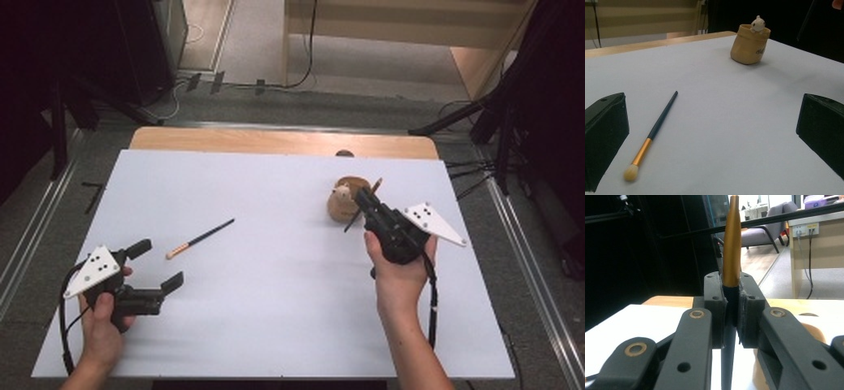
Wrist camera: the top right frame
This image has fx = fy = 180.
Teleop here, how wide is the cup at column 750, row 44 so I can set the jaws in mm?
71mm

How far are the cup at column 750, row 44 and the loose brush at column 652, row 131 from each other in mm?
302mm

